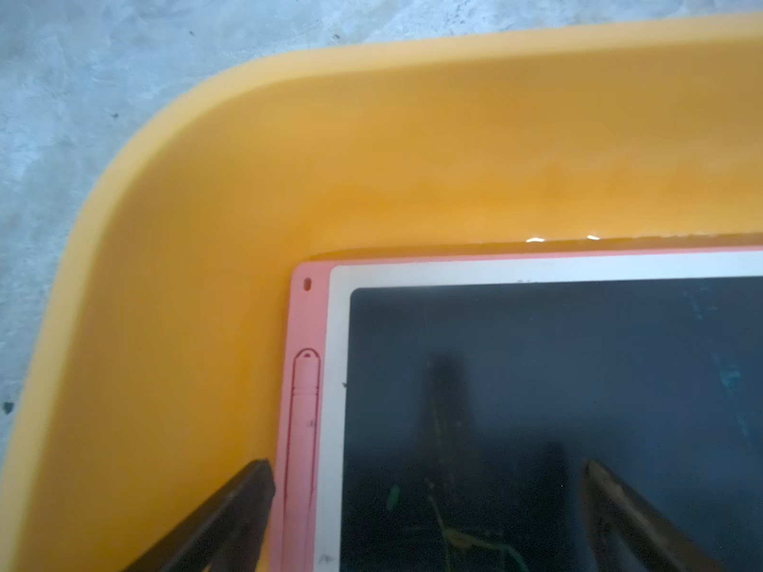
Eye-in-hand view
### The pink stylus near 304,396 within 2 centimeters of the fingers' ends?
no

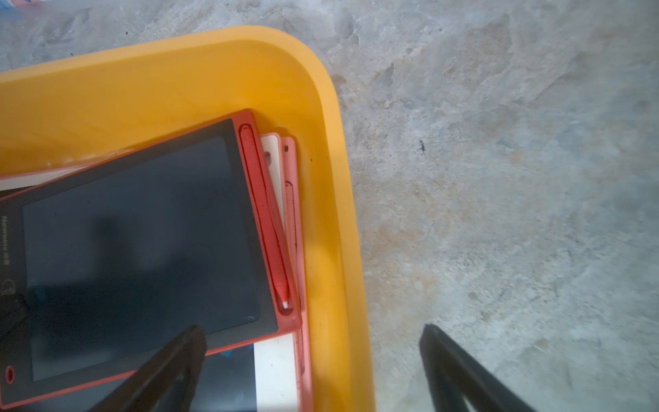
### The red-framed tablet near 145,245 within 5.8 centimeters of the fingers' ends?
no

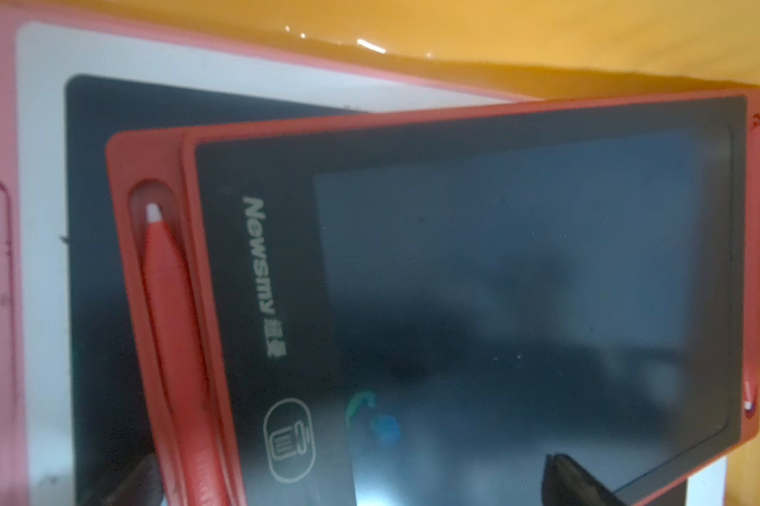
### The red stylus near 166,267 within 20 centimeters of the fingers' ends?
yes

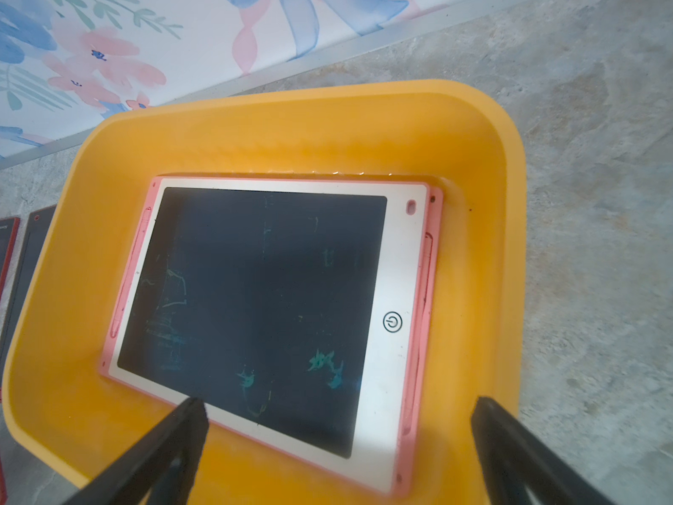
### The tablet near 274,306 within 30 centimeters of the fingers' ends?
yes

